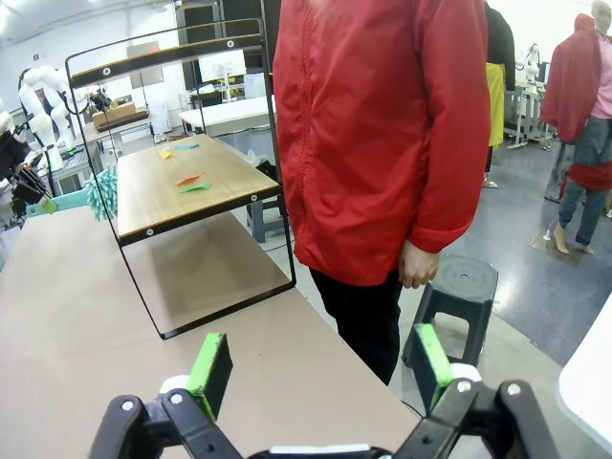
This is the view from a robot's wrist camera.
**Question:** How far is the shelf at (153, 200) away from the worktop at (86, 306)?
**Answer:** 24.7 centimeters

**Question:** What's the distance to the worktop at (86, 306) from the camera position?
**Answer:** 48.9 centimeters

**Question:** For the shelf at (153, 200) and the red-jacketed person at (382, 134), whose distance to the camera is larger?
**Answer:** the red-jacketed person

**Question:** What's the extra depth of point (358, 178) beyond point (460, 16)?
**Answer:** 17.7 centimeters

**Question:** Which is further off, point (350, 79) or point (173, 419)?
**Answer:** point (350, 79)

